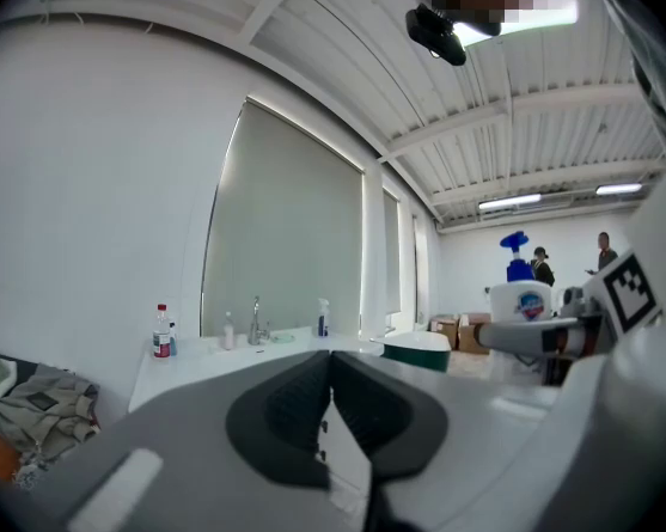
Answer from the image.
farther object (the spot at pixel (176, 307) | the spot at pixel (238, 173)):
spot at pixel (238, 173)
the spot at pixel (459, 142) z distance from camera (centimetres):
170
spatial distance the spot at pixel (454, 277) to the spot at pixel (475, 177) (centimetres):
218
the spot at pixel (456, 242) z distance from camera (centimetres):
367
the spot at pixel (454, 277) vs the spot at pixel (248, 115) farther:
spot at pixel (454, 277)
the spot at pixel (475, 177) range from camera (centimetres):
231
